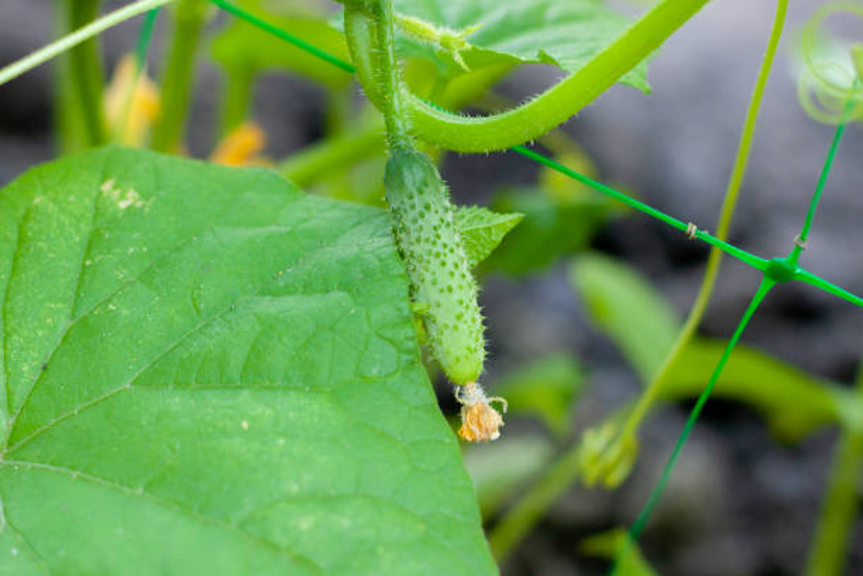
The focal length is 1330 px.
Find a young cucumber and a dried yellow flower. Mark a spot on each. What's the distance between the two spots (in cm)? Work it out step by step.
Young cucumber: pixel (435, 263), depth ≈ 26.7 cm
Dried yellow flower: pixel (478, 414), depth ≈ 27.0 cm
Offset in the image plane ≈ 3.2 cm
Depth offset = 27.0 − 26.7 = 0.3 cm
Distance = √(offset in the image plane² + depth offset²) = √(3.2² + 0.3²) = 3.2 cm
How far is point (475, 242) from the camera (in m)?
0.285
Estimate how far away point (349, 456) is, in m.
0.257
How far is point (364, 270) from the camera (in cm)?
27.2
